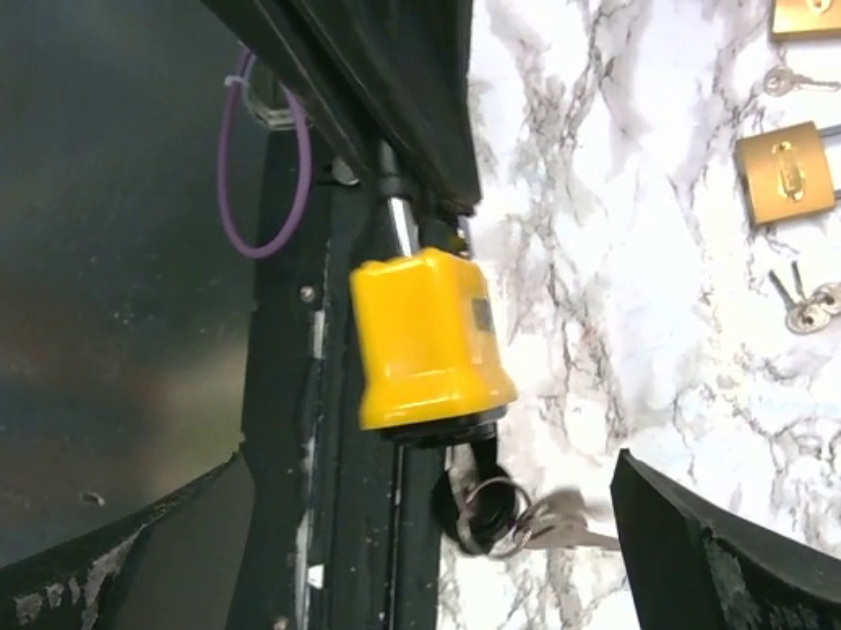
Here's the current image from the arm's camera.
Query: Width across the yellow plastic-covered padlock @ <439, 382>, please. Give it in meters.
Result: 0.029 meters
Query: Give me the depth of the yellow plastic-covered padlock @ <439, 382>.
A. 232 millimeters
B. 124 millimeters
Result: B. 124 millimeters
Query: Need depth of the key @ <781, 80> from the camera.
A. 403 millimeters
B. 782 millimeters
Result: A. 403 millimeters
